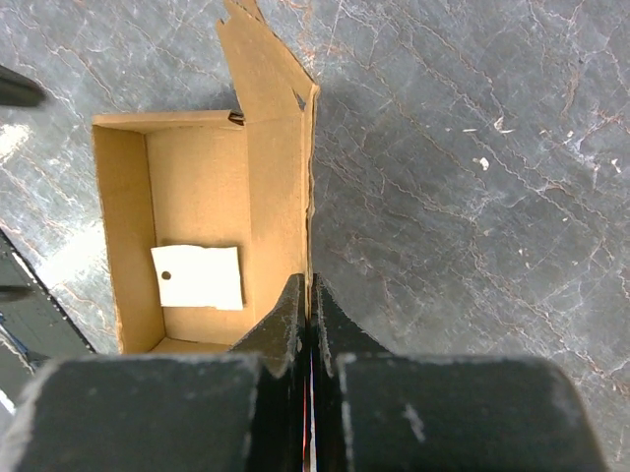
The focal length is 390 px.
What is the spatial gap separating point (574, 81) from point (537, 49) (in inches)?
1.13

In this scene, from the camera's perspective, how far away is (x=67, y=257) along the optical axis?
322mm

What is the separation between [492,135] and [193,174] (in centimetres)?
20.4

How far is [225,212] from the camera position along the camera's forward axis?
0.928ft

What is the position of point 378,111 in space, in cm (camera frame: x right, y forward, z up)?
(4.2, 25.0, 8.1)

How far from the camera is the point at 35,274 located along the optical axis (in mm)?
333

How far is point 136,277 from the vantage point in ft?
0.916

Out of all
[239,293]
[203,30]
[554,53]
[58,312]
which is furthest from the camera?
[58,312]

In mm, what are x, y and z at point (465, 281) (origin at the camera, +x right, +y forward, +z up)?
(105, 266, -31)

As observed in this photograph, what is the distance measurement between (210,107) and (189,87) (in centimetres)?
2.0

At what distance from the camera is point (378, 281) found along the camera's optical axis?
278mm

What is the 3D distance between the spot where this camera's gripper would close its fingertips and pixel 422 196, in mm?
140

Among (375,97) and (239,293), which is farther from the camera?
(239,293)

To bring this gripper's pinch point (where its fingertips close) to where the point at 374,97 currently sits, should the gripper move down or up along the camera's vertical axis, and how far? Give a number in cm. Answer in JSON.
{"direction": "up", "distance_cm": 10.8}

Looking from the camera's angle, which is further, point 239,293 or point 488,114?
point 239,293

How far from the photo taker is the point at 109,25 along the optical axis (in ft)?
0.880

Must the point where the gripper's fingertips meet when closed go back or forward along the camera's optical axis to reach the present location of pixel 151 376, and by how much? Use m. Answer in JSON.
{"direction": "back", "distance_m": 0.117}

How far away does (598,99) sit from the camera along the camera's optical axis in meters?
0.226

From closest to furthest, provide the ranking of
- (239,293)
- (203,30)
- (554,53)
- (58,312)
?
(554,53)
(203,30)
(239,293)
(58,312)

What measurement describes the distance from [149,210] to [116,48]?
11.7 cm

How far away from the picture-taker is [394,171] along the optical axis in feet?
0.844

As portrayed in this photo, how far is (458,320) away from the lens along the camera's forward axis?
27.4 cm

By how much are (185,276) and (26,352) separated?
0.189 meters

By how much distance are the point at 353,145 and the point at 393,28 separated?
0.245 feet

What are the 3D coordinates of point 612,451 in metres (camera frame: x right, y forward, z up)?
(0.217, 0.277, -0.156)

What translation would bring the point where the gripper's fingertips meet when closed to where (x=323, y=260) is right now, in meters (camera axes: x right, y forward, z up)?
(0.010, 0.132, 0.001)

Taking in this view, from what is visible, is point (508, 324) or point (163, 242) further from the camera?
point (163, 242)
